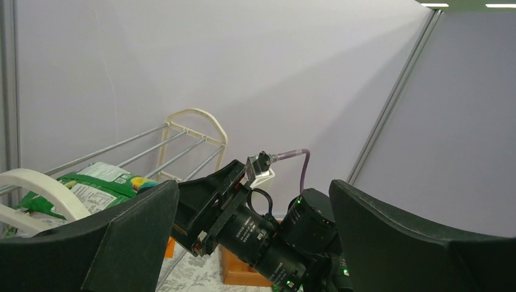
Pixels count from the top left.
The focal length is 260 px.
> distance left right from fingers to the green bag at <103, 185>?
8.8 in to the left.
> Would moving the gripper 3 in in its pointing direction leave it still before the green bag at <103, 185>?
Yep.
